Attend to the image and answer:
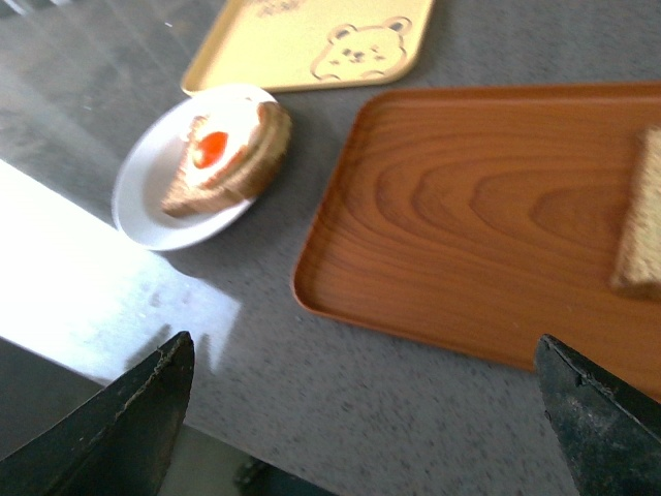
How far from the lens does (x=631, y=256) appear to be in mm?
237

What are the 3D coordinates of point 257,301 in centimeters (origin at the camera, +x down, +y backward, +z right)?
(3.9, -33.5, -5.9)

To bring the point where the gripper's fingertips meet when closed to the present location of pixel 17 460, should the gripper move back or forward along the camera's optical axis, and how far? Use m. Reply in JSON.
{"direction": "back", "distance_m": 0.040}

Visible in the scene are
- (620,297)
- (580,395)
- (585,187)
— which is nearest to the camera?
(580,395)

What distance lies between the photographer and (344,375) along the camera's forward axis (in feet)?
0.924

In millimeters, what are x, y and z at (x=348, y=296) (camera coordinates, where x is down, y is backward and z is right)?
(32, -306, 13)

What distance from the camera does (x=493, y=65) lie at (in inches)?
14.29

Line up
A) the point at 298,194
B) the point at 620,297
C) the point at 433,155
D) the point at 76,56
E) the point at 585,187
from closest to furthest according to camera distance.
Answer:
the point at 620,297 < the point at 585,187 < the point at 433,155 < the point at 298,194 < the point at 76,56

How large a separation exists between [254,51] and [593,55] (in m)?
0.371

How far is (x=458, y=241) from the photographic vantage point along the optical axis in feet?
0.965

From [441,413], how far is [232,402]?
0.491ft

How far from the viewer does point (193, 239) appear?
36.1 cm

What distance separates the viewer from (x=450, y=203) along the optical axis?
0.311 metres

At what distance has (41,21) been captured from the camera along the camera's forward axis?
856 mm

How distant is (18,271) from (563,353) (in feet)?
1.867

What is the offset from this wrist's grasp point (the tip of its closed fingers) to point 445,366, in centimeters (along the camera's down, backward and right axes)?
(4.9, -16.1, 6.5)

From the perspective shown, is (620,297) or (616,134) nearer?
(620,297)

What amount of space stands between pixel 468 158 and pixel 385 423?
20.7 cm

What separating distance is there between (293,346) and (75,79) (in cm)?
63.7

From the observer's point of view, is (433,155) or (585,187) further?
(433,155)

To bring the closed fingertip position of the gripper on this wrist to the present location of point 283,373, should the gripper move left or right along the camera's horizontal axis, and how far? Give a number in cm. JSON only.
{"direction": "left", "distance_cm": 4.2}

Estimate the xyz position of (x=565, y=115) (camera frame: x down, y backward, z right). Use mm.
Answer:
(-105, -310, 179)

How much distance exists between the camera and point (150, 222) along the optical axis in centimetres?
39.9

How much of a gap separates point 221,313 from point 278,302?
0.053 meters

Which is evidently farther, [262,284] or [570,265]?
[262,284]

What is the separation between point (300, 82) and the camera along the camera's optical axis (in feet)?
1.469

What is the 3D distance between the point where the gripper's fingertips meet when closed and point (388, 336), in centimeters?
18.9
